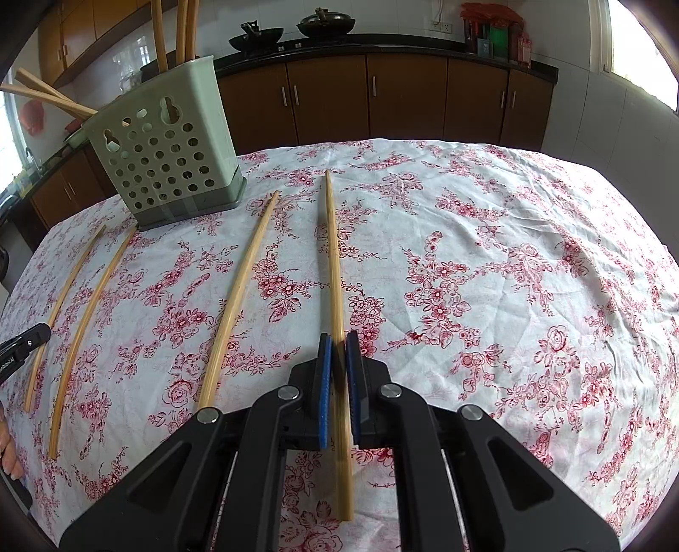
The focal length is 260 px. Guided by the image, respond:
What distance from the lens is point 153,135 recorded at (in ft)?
0.499

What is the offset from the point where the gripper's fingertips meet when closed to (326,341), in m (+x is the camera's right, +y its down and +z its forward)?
(-0.007, -0.008, -0.017)

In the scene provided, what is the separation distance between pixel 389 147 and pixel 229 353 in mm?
282

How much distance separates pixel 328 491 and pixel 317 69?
1.364m

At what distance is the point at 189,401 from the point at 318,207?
6.72 inches

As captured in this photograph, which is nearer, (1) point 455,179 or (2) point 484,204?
(2) point 484,204

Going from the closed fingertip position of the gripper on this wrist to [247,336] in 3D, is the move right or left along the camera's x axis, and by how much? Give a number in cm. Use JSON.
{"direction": "left", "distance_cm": 5.2}

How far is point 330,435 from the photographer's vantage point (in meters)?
0.101

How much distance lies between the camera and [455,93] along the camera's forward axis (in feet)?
3.307

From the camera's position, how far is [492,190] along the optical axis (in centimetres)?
22.1

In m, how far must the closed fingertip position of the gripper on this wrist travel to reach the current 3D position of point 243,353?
0.053

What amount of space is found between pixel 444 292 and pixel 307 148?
247 mm

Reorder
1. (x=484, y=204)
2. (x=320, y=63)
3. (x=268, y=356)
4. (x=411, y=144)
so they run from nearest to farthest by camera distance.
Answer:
(x=268, y=356) < (x=484, y=204) < (x=411, y=144) < (x=320, y=63)

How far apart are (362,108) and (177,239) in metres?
1.237

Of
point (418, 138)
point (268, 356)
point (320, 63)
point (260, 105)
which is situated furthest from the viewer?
point (418, 138)

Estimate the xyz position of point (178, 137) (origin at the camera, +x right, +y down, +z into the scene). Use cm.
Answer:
(-13.0, -11.2, 16.1)

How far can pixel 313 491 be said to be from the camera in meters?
0.084

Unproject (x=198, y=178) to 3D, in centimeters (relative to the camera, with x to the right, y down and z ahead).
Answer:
(-12.4, -8.6, 19.7)

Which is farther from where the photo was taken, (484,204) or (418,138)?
(418,138)

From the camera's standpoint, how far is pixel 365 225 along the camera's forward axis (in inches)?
7.55

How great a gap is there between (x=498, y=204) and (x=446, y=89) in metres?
1.251

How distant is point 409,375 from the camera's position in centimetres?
11.6

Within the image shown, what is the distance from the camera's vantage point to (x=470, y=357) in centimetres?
11.8

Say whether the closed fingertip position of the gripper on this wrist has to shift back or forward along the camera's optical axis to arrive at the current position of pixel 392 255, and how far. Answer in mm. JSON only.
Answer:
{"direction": "forward", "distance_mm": 40}

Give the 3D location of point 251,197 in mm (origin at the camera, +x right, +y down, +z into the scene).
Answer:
(-83, -75, 233)

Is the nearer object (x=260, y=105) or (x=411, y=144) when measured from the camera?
(x=411, y=144)

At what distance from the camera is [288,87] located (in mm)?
1004
